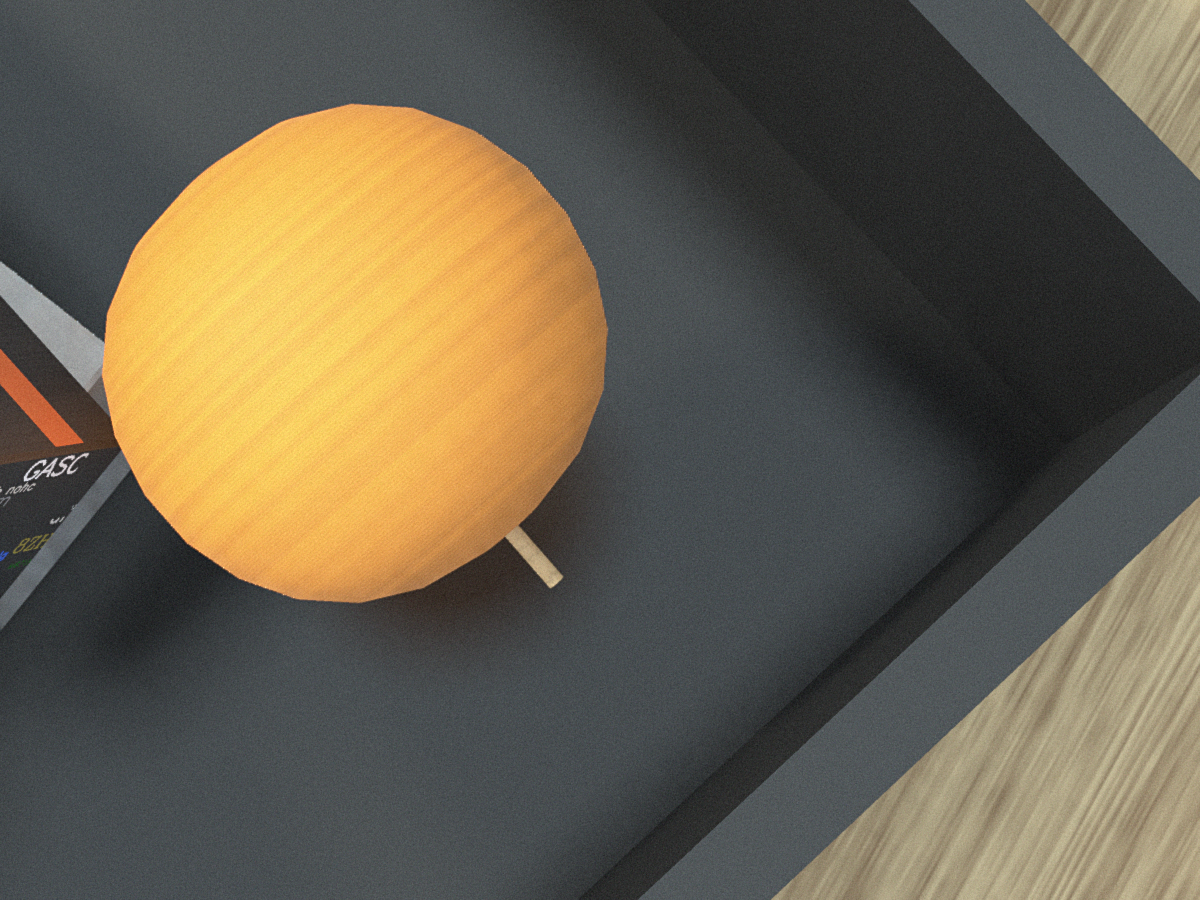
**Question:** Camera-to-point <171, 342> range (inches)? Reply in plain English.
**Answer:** Along the camera's viewing axis, point <171, 342> is 11.7 inches out.

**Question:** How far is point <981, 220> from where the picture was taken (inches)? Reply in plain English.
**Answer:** Point <981, 220> has a depth from the camera of 14.5 inches.

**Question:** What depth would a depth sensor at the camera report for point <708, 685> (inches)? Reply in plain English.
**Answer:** Point <708, 685> lies at roughly 16.7 inches from the camera.

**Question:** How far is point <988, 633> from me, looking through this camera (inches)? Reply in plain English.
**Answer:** Point <988, 633> appears at a camera distance of 12.2 inches.

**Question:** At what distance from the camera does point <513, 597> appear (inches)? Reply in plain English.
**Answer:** The estimated depth of point <513, 597> from the camera is 16.8 inches.

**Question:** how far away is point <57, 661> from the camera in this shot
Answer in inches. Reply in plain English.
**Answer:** Measured from the camera, point <57, 661> is 16.7 inches away.

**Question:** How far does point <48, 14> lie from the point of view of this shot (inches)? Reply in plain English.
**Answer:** The distance between the camera and point <48, 14> comes out to 17.3 inches.

